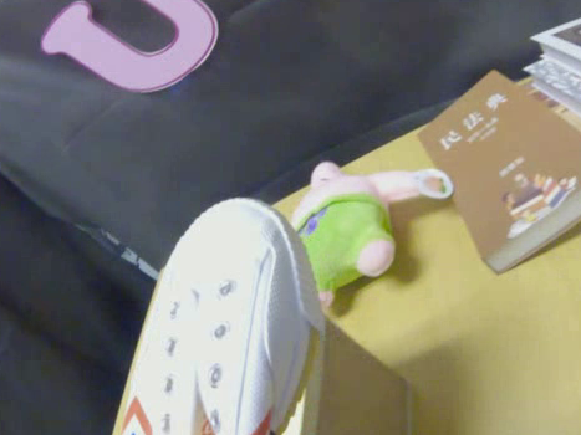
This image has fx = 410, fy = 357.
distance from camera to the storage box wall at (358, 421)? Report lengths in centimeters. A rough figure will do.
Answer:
24
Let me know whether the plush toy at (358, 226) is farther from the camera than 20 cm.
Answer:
yes
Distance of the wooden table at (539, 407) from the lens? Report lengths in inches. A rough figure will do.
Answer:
10
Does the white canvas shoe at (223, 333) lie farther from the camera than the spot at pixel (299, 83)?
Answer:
no
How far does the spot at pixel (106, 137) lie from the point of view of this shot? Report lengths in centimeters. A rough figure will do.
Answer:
79
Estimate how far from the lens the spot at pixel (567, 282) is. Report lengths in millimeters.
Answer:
320
